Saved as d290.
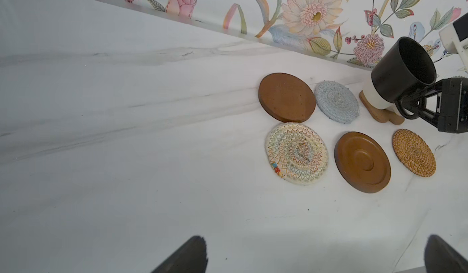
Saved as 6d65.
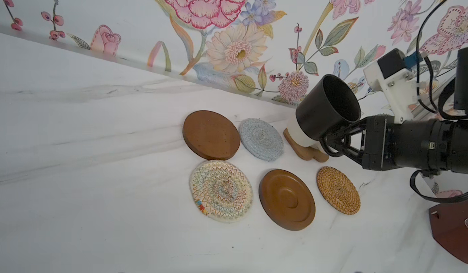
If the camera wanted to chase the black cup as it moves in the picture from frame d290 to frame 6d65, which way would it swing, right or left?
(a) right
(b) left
b
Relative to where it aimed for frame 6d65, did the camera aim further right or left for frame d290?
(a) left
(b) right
a
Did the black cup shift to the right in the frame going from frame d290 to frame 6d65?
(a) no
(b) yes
a
